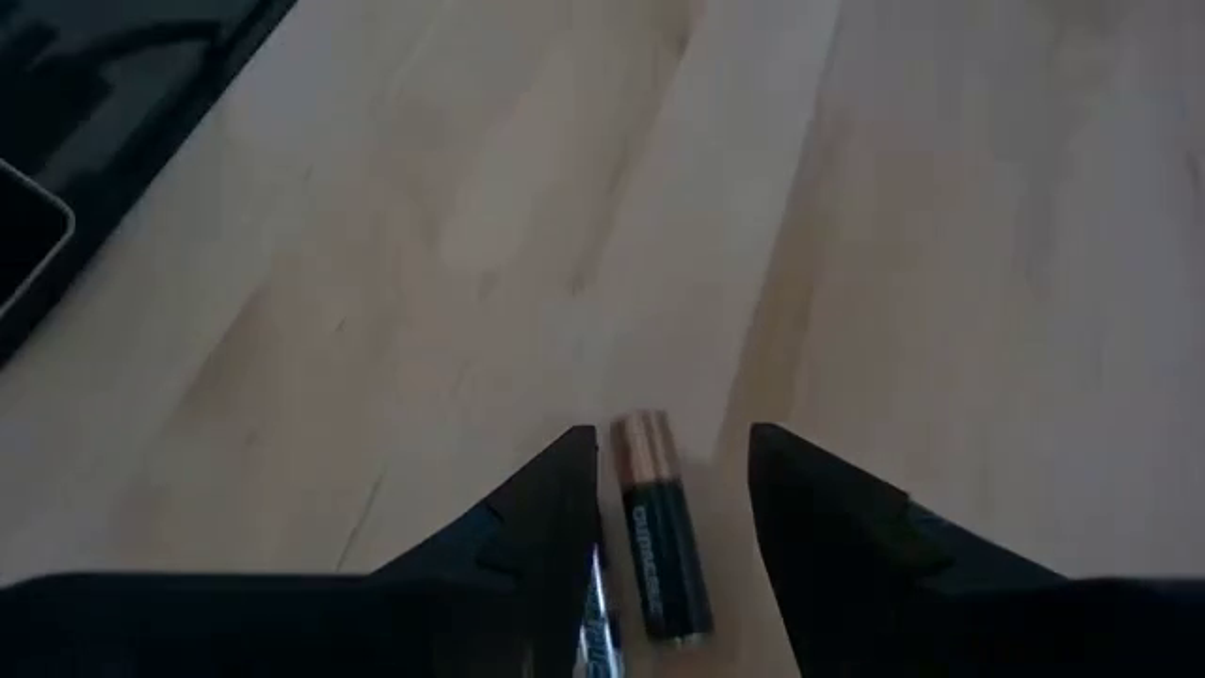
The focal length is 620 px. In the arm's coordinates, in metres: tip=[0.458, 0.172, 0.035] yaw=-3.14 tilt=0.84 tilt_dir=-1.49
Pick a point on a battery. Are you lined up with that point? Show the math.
Battery: pixel (674, 605)
Going straight down, the gripper lands at: (666, 484)
Gap right in the picture ≈ 0.001 m
Gap up in the picture ≈ -0.025 m
Picture right, in the arm's axes = (cos(yaw), sin(yaw)) = (cos(-3.14), sin(-3.14)) = (-1.000, -0.002)
Picture up, in the arm's axes = (-sin(yaw), cos(yaw)) = (0.002, -1.000)
Move = gap right × picture right + gap up × picture up = 0.001 × (-1.000, -0.002) + (-0.025) × (0.002, -1.000) = (-0.001, 0.025) m
Goal = tip + move = (0.458, 0.172) + (-0.001, 0.025) = (0.457, 0.197) m
Length of the move = √((-0.001)² + 0.025²) = 0.025 m
Lined up (within 0.02 m)? 0.025 ≥ 0.02, so no
